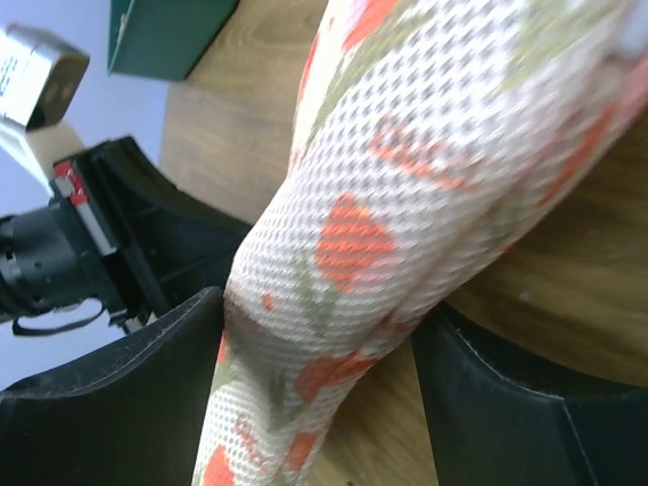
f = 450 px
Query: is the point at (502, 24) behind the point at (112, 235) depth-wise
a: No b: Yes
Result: a
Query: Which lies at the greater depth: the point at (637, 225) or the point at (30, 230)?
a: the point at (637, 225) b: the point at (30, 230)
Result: b
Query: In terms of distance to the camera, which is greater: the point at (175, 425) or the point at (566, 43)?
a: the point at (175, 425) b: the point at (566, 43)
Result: a
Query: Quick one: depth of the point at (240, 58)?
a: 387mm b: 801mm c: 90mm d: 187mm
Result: a
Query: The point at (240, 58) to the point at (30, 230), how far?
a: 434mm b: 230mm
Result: b
